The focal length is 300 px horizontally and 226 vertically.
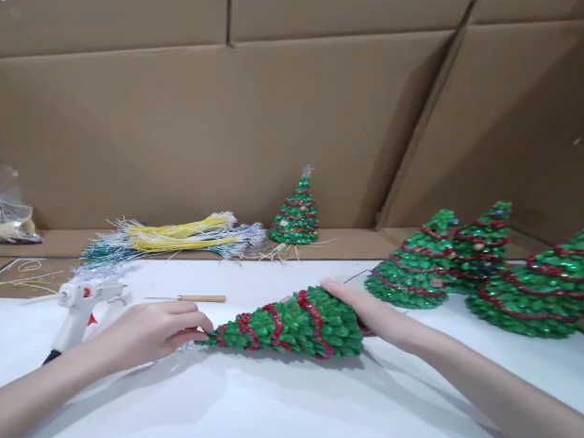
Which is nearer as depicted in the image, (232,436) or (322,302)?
(232,436)

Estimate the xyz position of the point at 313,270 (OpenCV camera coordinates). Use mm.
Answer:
(35, 122, 546)

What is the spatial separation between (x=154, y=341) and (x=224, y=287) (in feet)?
0.749

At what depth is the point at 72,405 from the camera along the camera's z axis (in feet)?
0.657

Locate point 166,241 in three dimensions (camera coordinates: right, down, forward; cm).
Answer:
(-23.1, 5.2, 52.1)

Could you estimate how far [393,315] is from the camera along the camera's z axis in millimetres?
294

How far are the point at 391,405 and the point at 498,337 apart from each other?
20.4 cm

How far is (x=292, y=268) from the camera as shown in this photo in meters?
0.542

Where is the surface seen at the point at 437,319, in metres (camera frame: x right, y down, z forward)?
(0.183, 0.179, 0.451)

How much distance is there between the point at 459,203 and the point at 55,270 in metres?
0.827

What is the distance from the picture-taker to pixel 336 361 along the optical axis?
33.3cm

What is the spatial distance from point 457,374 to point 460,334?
0.156 meters

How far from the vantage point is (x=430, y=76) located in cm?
64.4

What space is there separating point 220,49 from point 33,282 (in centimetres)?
60.9

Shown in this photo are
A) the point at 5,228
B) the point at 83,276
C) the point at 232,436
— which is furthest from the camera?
the point at 5,228

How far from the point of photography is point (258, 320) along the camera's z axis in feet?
1.003

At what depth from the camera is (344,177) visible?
72.2cm

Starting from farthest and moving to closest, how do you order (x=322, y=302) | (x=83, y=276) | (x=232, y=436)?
(x=83, y=276) → (x=322, y=302) → (x=232, y=436)

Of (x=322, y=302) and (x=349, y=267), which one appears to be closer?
(x=322, y=302)

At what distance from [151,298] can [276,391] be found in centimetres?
24.1

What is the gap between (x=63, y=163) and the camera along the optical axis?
0.554m

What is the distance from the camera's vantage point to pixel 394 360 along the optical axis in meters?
0.354

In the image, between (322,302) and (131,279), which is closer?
(322,302)
